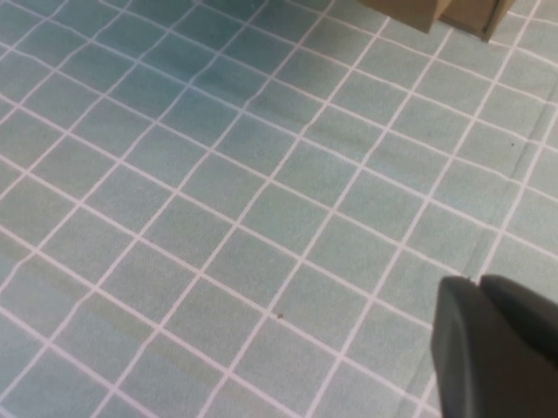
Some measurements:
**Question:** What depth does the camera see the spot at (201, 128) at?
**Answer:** about 38.9cm

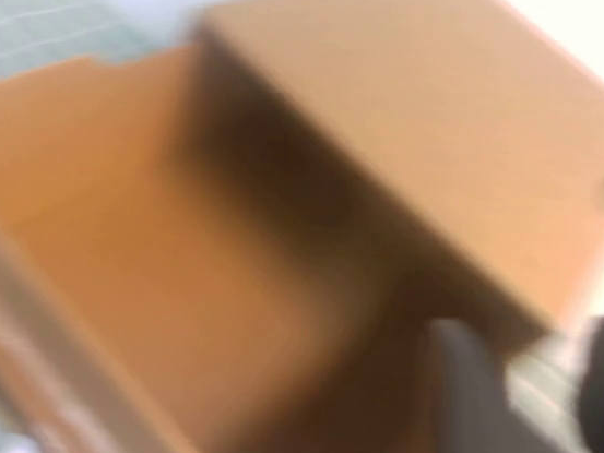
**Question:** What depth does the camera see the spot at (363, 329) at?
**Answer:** about 51.9cm

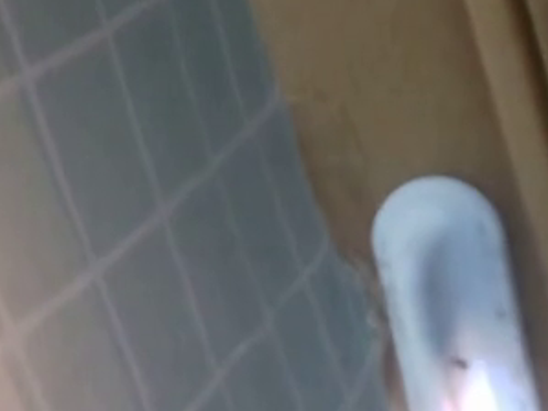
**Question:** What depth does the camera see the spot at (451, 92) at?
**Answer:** about 11.3cm

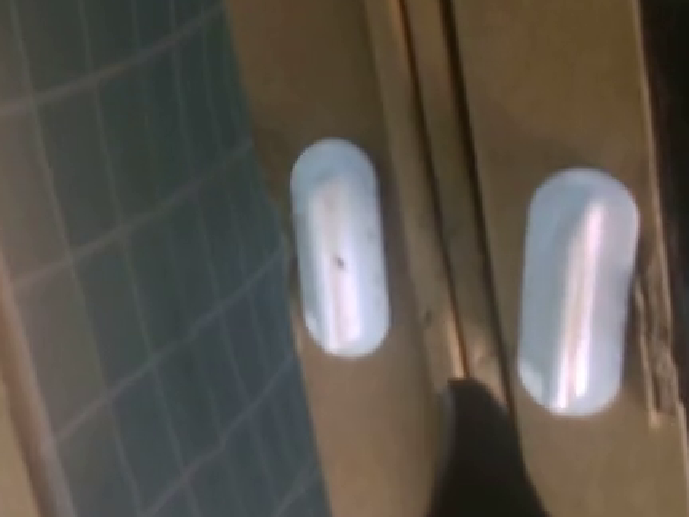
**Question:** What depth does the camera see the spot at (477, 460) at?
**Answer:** about 9.5cm

